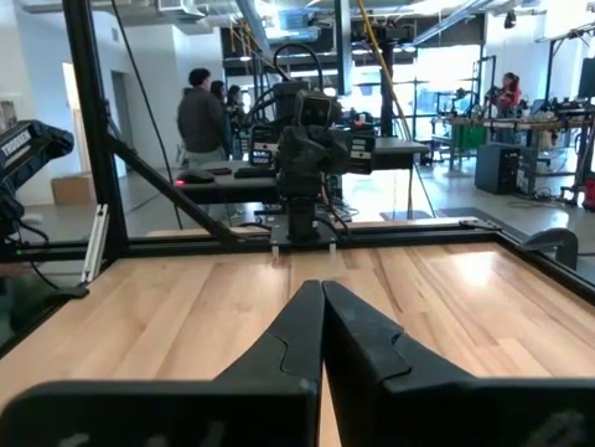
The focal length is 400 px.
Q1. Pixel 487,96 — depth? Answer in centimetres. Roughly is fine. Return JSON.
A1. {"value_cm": 500}

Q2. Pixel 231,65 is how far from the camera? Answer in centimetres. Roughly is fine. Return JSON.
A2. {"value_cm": 501}

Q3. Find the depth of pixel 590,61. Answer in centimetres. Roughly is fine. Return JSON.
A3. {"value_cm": 444}

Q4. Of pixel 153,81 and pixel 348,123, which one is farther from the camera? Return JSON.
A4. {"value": "pixel 153,81"}

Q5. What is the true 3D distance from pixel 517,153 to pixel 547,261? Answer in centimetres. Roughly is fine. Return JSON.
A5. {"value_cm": 488}

